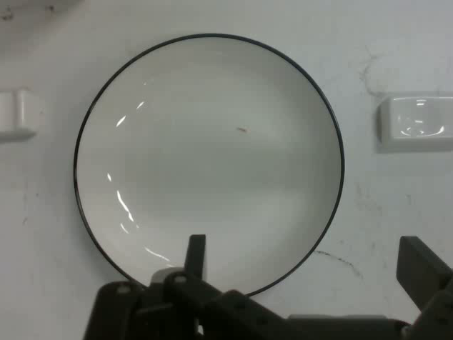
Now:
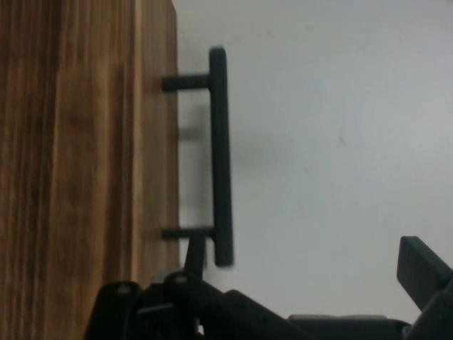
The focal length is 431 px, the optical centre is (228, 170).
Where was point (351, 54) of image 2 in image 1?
out of view
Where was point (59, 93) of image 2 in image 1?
out of view
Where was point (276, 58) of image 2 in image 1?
out of view
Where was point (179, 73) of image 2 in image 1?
out of view
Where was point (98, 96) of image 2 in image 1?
out of view
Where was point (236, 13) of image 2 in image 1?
out of view
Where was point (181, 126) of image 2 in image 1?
out of view
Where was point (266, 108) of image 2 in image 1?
out of view
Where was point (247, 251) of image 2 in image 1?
out of view
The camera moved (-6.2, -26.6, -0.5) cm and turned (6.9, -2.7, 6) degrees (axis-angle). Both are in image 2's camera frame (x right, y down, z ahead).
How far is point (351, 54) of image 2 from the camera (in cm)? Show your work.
In image 1: out of view, so can't triangulate
Estimated depth ≈ 42.0 cm
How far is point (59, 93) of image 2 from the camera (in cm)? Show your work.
In image 1: out of view, so can't triangulate
Estimated depth ≈ 29.6 cm
